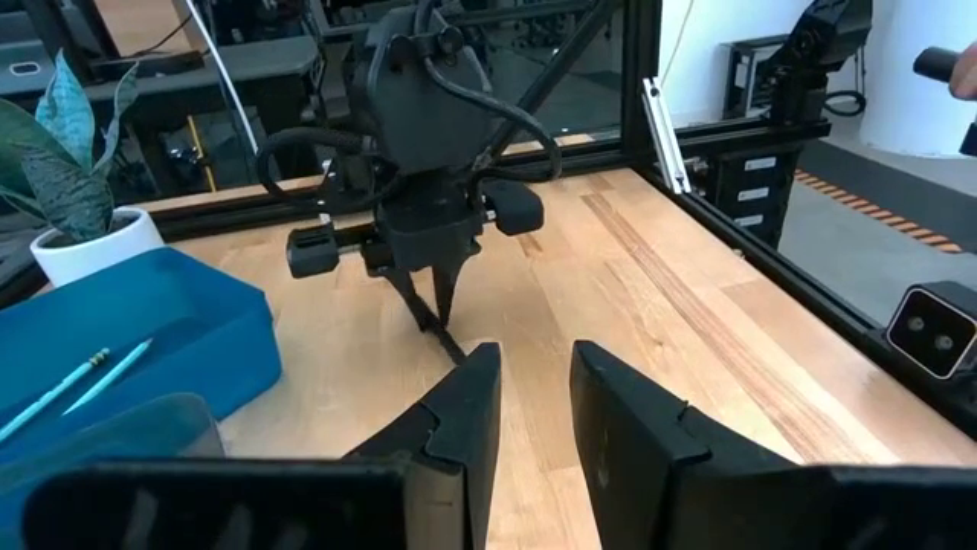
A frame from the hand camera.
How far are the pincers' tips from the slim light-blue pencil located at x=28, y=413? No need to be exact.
The slim light-blue pencil located at x=28, y=413 is 43 centimetres away.
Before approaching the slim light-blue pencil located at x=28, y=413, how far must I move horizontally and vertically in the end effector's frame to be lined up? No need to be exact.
Aligning the claw with the slim light-blue pencil located at x=28, y=413 in the gripper's own frame takes 35 centimetres to the left and 16 centimetres down.
